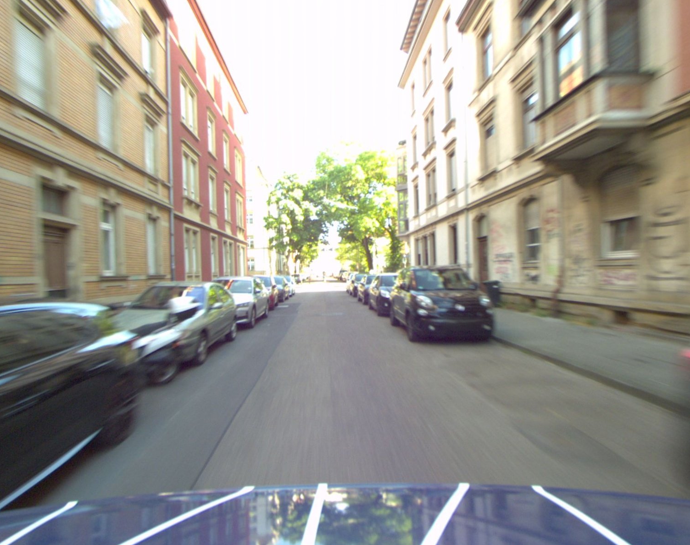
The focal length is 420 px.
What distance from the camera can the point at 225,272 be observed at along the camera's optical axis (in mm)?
25863

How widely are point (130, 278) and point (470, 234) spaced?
509 inches

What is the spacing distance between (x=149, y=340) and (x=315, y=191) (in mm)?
55406

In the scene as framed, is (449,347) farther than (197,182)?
No

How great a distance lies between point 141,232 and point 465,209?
12.4 metres

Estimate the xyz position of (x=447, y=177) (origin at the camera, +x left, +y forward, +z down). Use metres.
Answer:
(-4.88, 20.62, -4.60)

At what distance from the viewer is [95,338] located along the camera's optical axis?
12.5 feet

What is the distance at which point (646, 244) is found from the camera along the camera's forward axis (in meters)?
8.02

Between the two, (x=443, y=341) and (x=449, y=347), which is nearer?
(x=443, y=341)

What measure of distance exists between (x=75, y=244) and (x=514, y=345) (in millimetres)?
10203

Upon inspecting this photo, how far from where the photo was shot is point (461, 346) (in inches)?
361

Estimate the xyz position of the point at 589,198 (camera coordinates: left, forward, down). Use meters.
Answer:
(-5.41, 9.64, -1.64)

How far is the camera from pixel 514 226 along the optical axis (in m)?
13.7

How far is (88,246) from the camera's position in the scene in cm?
1023

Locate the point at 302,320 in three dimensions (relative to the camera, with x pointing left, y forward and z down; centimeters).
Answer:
(149, 1419, 164)

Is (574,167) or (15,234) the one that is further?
(574,167)

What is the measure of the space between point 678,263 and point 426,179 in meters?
18.0

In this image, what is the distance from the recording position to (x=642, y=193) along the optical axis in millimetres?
8063

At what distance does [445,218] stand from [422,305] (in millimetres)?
12462

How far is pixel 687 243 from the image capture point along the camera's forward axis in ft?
23.6

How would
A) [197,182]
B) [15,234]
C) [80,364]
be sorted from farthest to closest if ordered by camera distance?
[197,182], [15,234], [80,364]

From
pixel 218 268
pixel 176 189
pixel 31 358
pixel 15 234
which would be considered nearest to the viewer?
pixel 31 358

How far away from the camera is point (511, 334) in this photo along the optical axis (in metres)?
10.0
